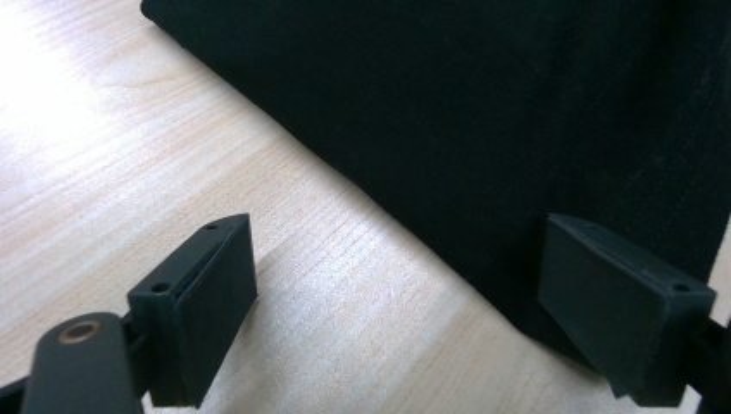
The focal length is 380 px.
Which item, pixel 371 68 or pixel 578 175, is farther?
pixel 371 68

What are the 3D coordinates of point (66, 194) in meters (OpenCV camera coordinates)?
(-0.097, -0.004, 0.121)

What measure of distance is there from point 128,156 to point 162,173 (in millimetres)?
15

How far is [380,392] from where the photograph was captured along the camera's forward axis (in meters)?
0.096

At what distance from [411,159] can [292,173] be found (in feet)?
0.134

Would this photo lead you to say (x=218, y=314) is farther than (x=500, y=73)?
No

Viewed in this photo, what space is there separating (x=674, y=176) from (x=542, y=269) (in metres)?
0.055

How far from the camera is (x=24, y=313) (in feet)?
0.333

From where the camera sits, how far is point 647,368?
0.203ft

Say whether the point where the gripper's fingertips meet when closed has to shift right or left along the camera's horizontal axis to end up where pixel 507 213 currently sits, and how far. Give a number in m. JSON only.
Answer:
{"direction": "right", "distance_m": 0.034}

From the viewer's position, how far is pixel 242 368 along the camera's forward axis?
97mm

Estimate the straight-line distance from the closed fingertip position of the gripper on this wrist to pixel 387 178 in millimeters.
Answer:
6

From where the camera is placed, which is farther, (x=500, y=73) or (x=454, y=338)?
(x=500, y=73)

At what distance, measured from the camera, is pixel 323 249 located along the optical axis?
11.4 cm

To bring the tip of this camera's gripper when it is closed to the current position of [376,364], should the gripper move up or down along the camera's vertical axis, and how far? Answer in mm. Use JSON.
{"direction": "down", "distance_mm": 46}

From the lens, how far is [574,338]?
3.13 inches

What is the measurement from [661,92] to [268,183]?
0.137 metres

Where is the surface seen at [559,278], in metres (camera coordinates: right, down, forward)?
(0.044, 0.016, 0.085)

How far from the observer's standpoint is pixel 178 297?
61 millimetres

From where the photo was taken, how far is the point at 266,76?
137 mm

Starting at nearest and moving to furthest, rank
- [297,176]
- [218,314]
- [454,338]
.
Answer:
[218,314] → [454,338] → [297,176]

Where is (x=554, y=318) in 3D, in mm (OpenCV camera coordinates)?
(44, 26, 86)

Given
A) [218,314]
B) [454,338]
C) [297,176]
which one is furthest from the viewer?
[297,176]

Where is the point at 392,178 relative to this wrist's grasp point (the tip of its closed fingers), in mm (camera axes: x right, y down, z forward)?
(3, -4, 4)

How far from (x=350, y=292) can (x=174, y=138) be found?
85mm

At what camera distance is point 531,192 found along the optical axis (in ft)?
0.350

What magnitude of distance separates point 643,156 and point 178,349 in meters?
0.132
